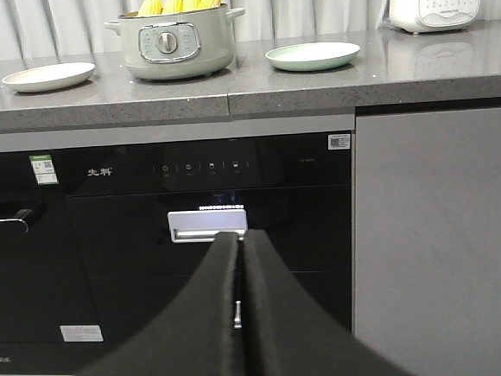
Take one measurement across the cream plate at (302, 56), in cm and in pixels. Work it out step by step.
Physical span ≈ 19.2 cm
Opposite edges: (266, 56), (355, 56)
Span in pixels = 355 - 266 = 89 px
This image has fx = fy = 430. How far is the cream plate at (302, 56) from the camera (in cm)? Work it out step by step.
Distance from the camera = focal length * physical span / span in pixels = 430 * 19.2 / 89 = 92.8 cm
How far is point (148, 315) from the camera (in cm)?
101.4
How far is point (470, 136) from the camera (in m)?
0.768
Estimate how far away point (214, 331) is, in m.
0.070
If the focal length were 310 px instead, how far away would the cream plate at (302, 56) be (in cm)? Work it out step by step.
Distance from the camera = focal length * physical span / span in pixels = 310 * 19.2 / 89 = 66.9 cm
